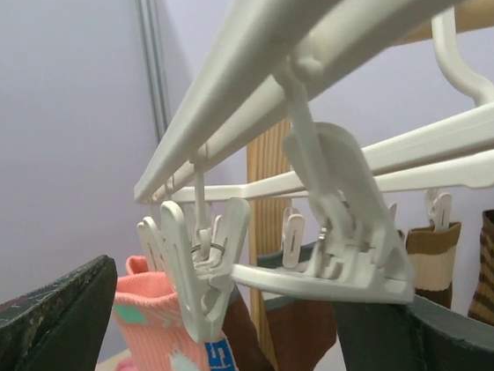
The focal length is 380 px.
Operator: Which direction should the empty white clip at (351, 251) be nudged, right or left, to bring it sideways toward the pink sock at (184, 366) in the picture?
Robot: left
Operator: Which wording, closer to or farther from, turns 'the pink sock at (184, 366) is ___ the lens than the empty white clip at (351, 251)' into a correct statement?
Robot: farther from
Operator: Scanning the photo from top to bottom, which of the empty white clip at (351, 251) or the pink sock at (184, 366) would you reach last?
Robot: the pink sock
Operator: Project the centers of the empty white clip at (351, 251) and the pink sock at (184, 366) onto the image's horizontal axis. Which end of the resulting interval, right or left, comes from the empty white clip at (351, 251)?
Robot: right
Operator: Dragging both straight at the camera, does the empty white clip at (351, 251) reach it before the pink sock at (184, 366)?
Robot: yes
